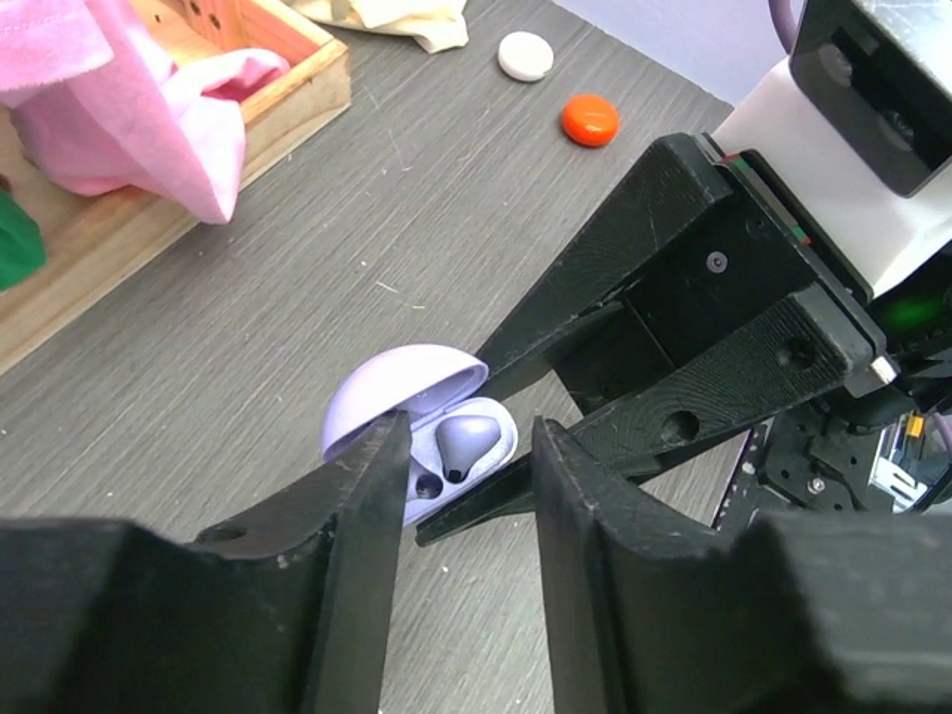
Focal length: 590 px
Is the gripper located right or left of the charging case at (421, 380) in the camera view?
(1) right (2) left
1
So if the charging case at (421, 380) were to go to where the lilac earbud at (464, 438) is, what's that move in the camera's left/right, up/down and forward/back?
right 1.0 cm / down 1.5 cm / forward 0.9 cm
